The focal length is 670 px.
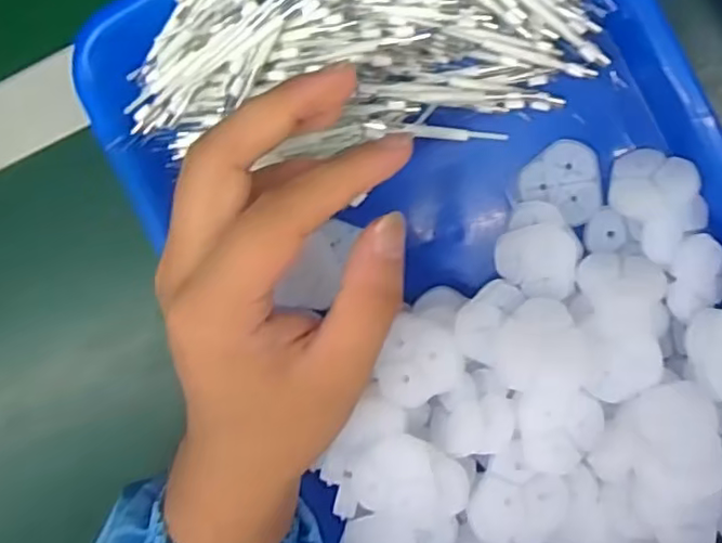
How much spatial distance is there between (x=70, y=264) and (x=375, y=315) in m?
0.309

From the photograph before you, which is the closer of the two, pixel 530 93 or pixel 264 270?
pixel 264 270

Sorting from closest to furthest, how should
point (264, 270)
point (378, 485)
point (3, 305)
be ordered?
point (264, 270) → point (378, 485) → point (3, 305)

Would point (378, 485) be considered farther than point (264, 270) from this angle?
Yes

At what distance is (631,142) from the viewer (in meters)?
0.280

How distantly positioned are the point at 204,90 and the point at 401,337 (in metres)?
0.145

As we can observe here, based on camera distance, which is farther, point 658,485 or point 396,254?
point 658,485

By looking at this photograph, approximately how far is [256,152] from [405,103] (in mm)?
90

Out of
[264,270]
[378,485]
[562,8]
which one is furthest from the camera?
[378,485]

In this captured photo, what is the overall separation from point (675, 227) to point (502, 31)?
11.1 centimetres

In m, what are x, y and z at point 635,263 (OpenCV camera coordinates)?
(0.119, -0.003, 0.277)

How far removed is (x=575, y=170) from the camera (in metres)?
0.286

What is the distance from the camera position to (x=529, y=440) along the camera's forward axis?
284 mm

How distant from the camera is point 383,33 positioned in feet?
0.935

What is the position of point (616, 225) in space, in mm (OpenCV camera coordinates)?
(115, -20, 288)

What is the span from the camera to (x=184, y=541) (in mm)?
292

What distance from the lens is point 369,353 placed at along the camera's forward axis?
24.4cm

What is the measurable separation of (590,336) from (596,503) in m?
0.068

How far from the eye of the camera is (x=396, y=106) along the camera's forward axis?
29.9cm

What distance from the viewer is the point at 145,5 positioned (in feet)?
1.048

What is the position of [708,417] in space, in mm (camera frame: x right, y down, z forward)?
(143, 60, 267)

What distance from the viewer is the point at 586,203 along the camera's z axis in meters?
0.288

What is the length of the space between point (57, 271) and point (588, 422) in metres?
0.354
